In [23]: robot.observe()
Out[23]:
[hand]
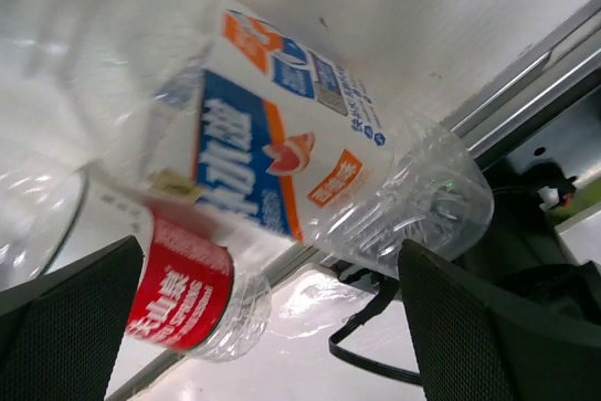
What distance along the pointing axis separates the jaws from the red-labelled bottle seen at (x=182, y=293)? 1.7 cm forward.
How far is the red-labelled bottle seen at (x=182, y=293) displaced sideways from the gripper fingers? About 4.5 cm to the left.
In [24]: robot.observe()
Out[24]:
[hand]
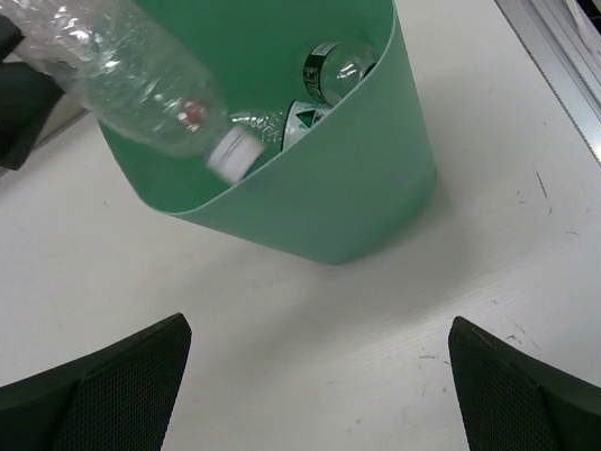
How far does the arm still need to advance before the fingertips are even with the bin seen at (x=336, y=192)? About 17.4 cm.
